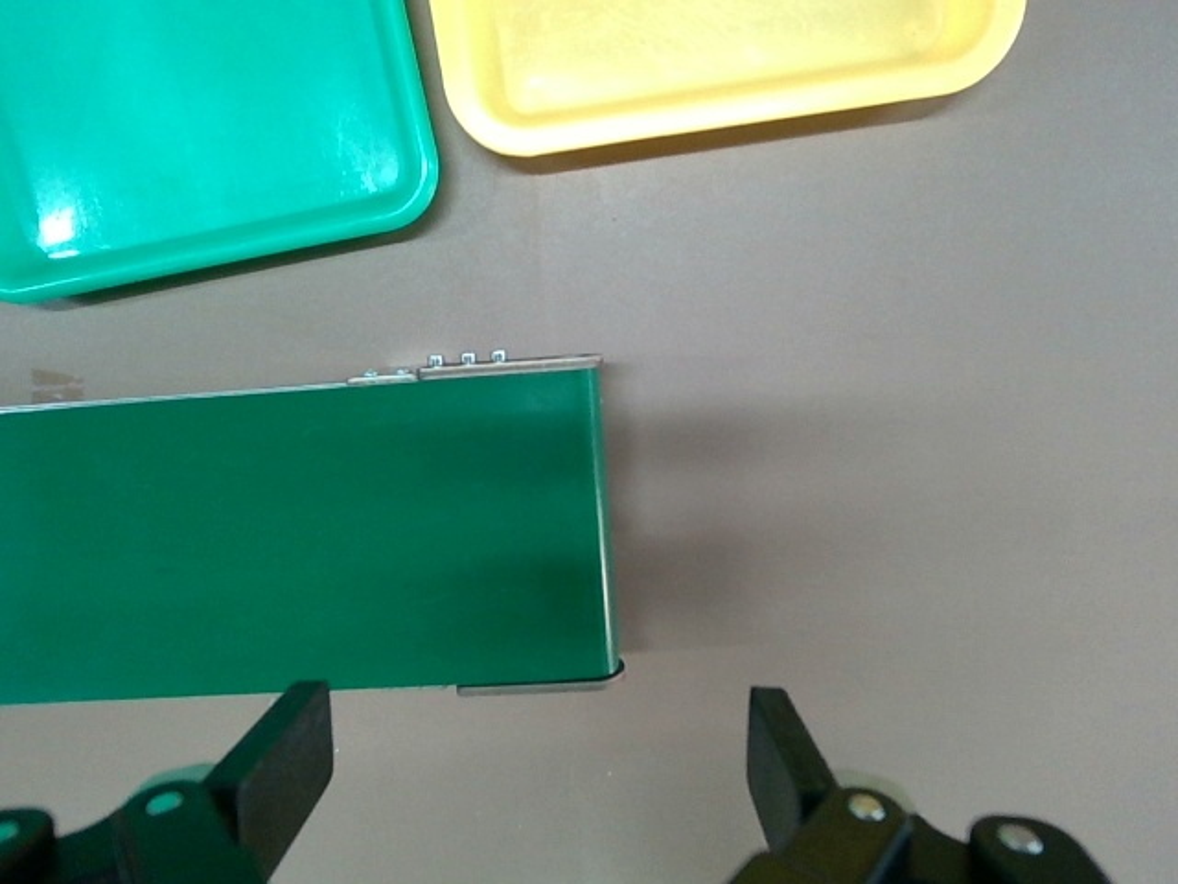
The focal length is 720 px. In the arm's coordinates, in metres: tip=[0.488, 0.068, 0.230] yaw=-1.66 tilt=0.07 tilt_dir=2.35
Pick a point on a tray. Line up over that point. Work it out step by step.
Tray: at (545, 78)
Going straight down, the gripper lands at: (583, 511)
Error right in the picture ≈ -0.019 m
Error up in the picture ≈ 0.206 m
Picture right, in the arm's axes = (cos(yaw), sin(yaw)) = (cos(-1.66), sin(-1.66)) = (-0.089, -0.996)
Picture up, in the arm's axes = (-sin(yaw), cos(yaw)) = (0.996, -0.089)
Move = error right × picture right + error up × picture up = -0.019 × (-0.089, -0.996) + 0.206 × (0.996, -0.089) = (0.207, 0.001) m
New position = tip + move = (0.488, 0.068) + (0.207, 0.001) = (0.695, 0.069) m
Distance to move = √(0.207² + 0.001²) = 0.207 m
Already lined up (within 0.02 m)? 0.207 ≥ 0.02, so no
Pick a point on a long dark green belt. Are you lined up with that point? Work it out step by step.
Long dark green belt: at (398, 529)
Going straight down, the gripper lands at: (583, 511)
Error right in the picture ≈ -0.088 m
Error up in the picture ≈ -0.008 m
Picture right, in the arm's axes = (cos(yaw), sin(yaw)) = (cos(-1.66), sin(-1.66)) = (-0.089, -0.996)
Picture up, in the arm's axes = (-sin(yaw), cos(yaw)) = (0.996, -0.089)
Move = error right × picture right + error up × picture up = -0.088 × (-0.089, -0.996) + (-0.008) × (0.996, -0.089) = (0.000, 0.088) m
New position = tip + move = (0.488, 0.068) + (0.000, 0.088) = (0.488, 0.156) m
Distance to move = √(0.000² + 0.088²) = 0.088 m
Lined up (within 0.02 m)? 0.088 ≥ 0.02, so no
